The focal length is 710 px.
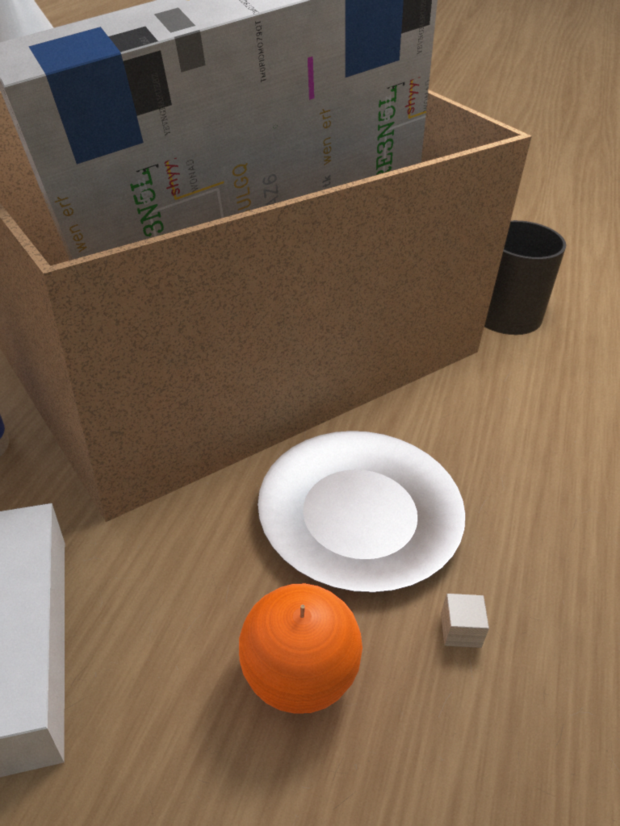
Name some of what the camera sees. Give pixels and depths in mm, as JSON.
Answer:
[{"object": "cube", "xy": [464, 620], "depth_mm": 464}, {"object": "plate", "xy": [361, 511], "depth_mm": 556}]

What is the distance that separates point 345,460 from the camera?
0.59m

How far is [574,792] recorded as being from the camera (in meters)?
0.41

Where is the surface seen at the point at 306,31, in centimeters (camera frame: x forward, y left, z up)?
(45.3, 0.2, 24.5)

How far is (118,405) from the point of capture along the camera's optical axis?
0.48 metres

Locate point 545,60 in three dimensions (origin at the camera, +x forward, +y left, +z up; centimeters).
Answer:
(146.1, -48.6, 72.8)

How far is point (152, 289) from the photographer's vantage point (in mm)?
443

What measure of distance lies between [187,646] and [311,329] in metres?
0.25

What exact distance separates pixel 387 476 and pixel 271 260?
8.08 inches

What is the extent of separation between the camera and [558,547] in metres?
0.54

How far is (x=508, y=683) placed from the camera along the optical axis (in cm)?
45.9

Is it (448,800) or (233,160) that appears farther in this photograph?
(233,160)

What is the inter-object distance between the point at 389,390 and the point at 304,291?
0.18m

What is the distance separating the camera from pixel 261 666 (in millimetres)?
404

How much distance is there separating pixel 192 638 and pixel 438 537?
0.19 metres

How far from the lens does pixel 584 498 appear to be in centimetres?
58.0

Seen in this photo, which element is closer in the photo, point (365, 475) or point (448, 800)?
point (448, 800)

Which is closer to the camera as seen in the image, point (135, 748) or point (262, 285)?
point (135, 748)
